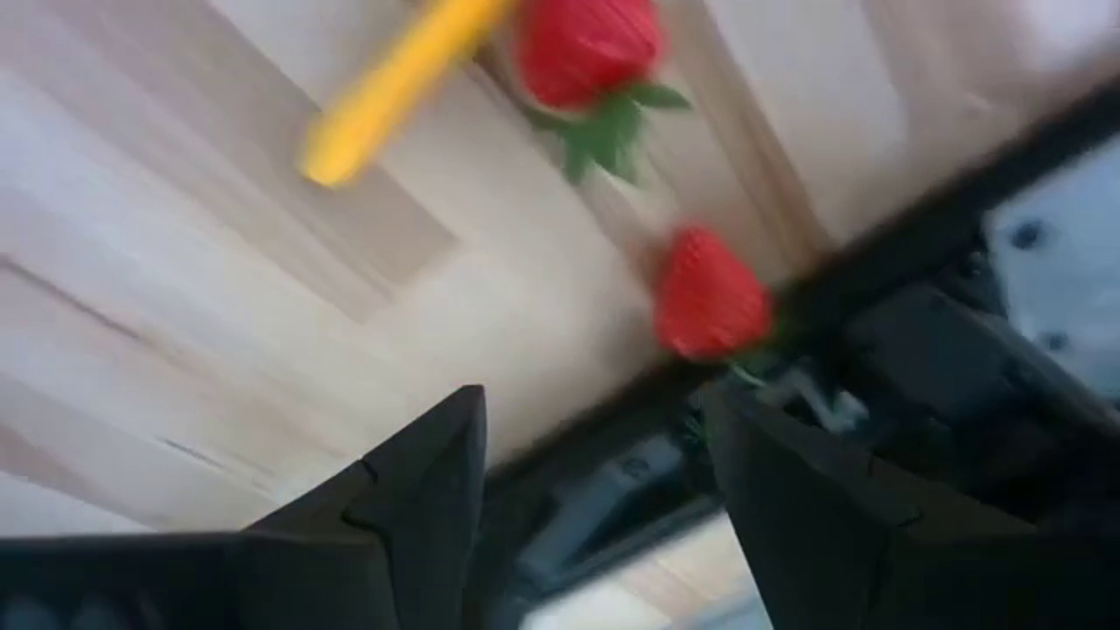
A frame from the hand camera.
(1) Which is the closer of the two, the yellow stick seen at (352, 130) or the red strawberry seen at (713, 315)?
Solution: The yellow stick, it seems.
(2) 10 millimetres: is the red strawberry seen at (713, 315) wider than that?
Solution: Yes.
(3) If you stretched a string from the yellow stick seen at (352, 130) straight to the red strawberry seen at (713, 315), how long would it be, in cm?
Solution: My estimate is 11 centimetres.
